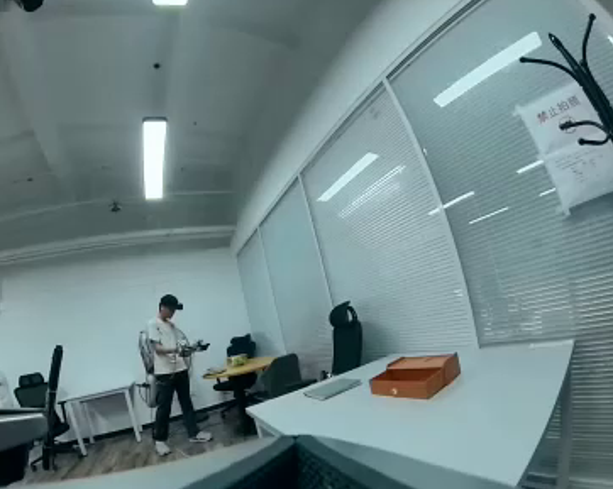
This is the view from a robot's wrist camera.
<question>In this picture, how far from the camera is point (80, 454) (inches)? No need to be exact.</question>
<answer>Roughly 67 inches.</answer>
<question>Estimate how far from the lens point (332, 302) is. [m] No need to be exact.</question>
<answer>Roughly 2.04 meters.</answer>
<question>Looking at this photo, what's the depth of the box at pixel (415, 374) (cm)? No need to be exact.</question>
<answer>Roughly 82 centimeters.</answer>
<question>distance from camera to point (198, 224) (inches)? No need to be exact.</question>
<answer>Roughly 152 inches.</answer>
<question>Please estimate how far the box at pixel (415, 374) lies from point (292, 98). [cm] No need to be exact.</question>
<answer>Roughly 253 centimeters.</answer>
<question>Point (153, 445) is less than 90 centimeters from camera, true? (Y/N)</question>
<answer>N.</answer>
